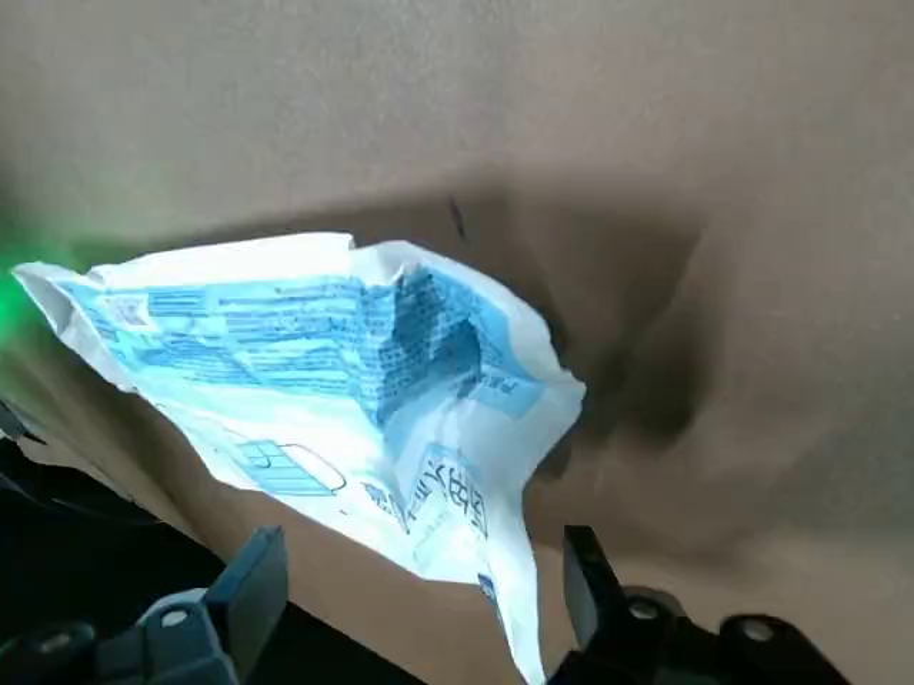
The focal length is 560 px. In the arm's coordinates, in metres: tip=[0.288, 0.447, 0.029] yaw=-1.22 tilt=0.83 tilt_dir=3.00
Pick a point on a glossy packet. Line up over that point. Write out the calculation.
Glossy packet: pixel (327, 386)
Spot straight below the gripper: (442, 514)
Gap right in the picture: about -0.032 m
Gap up in the picture: about 0.040 m
Picture right, in the arm's axes = (cos(yaw), sin(yaw)) = (cos(-1.22), sin(-1.22)) = (0.344, -0.939)
Picture up, in the arm's axes = (-sin(yaw), cos(yaw)) = (0.939, 0.344)
Move = gap right * picture right + gap up * picture up = -0.032 * (0.344, -0.939) + 0.040 * (0.939, 0.344) = (0.027, 0.044) m
Target = tip + move = (0.288, 0.447) + (0.027, 0.044) = (0.315, 0.491) m
Length of the move = sqrt(0.027^2 + 0.044^2) = 0.052 m
Lined up before the move (within 0.02 m)? 0.052 >= 0.02, so no
